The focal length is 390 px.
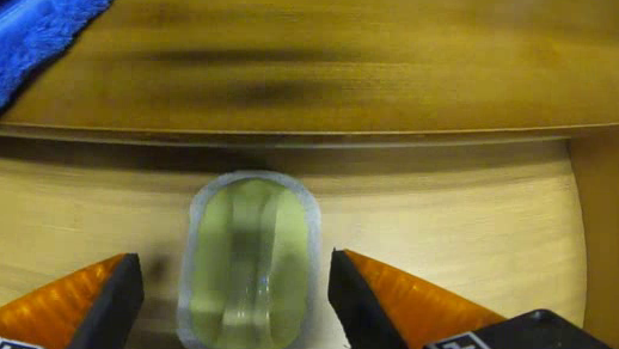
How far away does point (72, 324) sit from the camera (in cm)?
8.7

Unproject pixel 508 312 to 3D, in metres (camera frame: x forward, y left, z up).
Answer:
(0.223, -0.137, -0.111)

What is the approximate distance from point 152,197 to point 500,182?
22.8cm

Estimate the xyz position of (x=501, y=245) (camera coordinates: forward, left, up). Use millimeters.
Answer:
(237, -129, -59)

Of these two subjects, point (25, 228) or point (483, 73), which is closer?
point (483, 73)

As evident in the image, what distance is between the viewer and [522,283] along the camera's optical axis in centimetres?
23.0

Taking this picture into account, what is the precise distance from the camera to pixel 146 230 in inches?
8.45

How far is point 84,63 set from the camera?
0.127 metres

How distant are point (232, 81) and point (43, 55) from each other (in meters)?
0.075

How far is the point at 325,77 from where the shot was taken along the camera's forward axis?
0.136 metres

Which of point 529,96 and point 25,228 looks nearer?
point 529,96

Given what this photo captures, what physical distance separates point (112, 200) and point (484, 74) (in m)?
0.214

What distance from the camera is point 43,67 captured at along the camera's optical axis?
123mm

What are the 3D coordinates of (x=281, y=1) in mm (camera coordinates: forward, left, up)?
(149, 10, 83)

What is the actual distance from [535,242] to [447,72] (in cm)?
17.8

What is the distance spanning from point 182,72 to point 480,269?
0.721 ft

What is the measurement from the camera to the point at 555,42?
6.30 inches

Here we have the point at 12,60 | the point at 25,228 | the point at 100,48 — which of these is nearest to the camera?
the point at 12,60

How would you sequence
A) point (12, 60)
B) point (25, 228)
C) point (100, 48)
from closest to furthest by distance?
point (12, 60)
point (100, 48)
point (25, 228)

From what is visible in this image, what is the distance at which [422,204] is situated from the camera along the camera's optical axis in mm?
240

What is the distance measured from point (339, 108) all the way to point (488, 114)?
0.191ft

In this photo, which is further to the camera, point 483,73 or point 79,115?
point 483,73

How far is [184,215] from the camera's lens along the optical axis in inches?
8.64
